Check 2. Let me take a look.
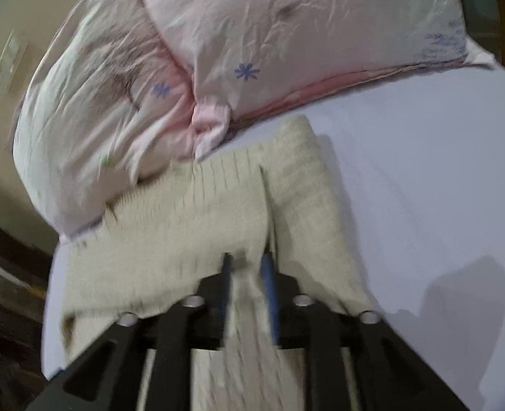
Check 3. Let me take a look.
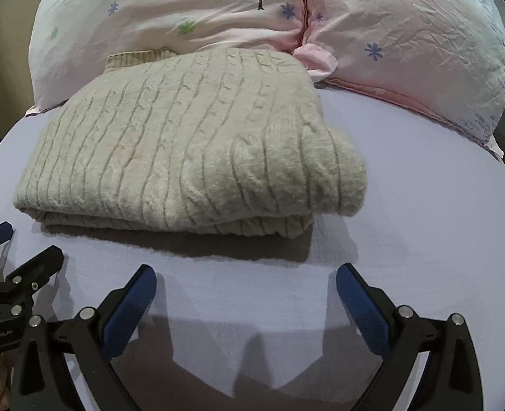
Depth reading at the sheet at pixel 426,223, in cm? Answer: Approximately 12.1 cm.
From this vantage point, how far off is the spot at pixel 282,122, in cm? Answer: The spot at pixel 282,122 sits about 8.1 cm away.
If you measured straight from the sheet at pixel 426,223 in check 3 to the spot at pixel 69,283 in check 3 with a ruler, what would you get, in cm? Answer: That's roughly 24.5 cm.
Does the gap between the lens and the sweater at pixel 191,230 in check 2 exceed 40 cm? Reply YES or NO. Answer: NO.
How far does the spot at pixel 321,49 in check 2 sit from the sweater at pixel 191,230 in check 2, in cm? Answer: Just about 23.0 cm.
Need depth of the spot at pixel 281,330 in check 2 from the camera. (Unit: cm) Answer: Close to 6.8 cm.
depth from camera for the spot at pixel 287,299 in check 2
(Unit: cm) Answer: I'd say 8.0 cm.
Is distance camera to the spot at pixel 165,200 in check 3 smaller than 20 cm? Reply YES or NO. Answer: YES.
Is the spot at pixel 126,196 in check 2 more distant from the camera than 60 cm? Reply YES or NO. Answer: NO.
